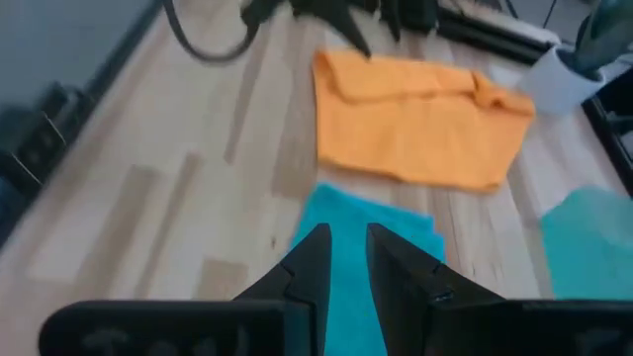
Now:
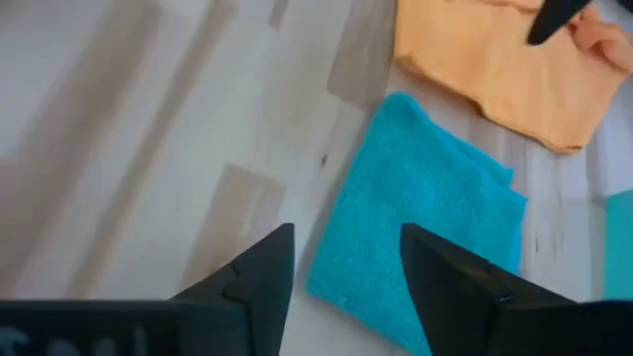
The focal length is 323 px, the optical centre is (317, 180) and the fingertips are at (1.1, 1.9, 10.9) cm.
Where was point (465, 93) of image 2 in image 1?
[379, 170]
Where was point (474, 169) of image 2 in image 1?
[392, 223]
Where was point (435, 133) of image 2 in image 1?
[357, 204]
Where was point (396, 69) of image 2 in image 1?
[322, 167]
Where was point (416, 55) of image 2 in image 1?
[333, 155]
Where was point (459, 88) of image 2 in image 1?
[372, 168]
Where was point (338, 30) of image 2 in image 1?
[274, 153]
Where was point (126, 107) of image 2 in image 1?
[139, 233]
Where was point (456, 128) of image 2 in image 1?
[380, 196]
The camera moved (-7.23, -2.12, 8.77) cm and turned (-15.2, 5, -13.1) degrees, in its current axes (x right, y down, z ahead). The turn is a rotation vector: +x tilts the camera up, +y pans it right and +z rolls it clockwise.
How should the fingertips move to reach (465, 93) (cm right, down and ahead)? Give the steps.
Match in image 1: (379, 170)
Lens distortion: small
Without the rotation = (379, 170) rotated by (15.2, -5, 13.1) degrees = (363, 95)
Shift in x = 363 - 465 = -102 px
Pixels from centre = 363 - 317 = 46 px
Depth = (focal length · move right - pixels from centre · move ahead) / shift = (323 · (-7.23) - 46 · 8.77) / (-102) = (-2335.29 - 403.42) / (-102) = -2738.71 / (-102) = 26.9 cm
Right of the camera ≈ 12.5 cm
Down from the camera ≈ -7.3 cm
Offset = (right, down, depth) - fingertips = (12.5, -7.3, 26.9) - (1.1, 1.9, 10.9) = (11.4, -9.2, 16.0) cm
Would the fingertips close on that exact spot? no
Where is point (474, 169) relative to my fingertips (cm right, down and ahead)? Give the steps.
Match in image 1: (392, 223)
Lens distortion: small
Without the rotation = (392, 223) rotated by (15.2, -5, 13.1) degrees = (361, 150)
Shift in x = 361 - 474 = -113 px
Pixels from centre = 361 - 317 = 44 px
Depth = (focal length · move right - pixels from centre · move ahead) / shift = (323 · (-7.23) - 44 · 8.77) / (-113) = (-2335.29 - 385.88) / (-113) = -2721.17 / (-113) = 24.1 cm
Right of the camera = (x - centre x) · depth / focal length = (474 - 317) · 24.1 / 323 = 11.7 cm
Down from the camera = (y - centre y) · depth / focal length = (169 - 180) · 24.1 / 323 = -0.8 cm
Offset = (right, down, depth) - fingertips = (11.7, -0.8, 24.1) - (1.1, 1.9, 10.9) = (10.6, -2.7, 13.2) cm
Would the fingertips close on that exact spot? no
